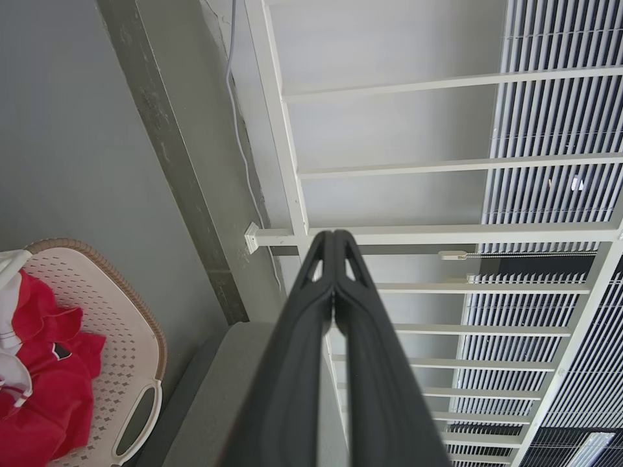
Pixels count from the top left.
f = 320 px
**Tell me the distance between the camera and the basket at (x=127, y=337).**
49.2 cm.

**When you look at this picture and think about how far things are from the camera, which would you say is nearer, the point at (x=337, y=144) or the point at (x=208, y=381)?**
The point at (x=208, y=381).

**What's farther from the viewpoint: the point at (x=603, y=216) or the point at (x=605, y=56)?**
The point at (x=603, y=216).

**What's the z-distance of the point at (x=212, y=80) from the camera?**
77.7 cm.

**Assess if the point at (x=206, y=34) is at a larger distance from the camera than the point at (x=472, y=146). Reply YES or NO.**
NO.

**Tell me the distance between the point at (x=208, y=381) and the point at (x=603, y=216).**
103.4 cm.

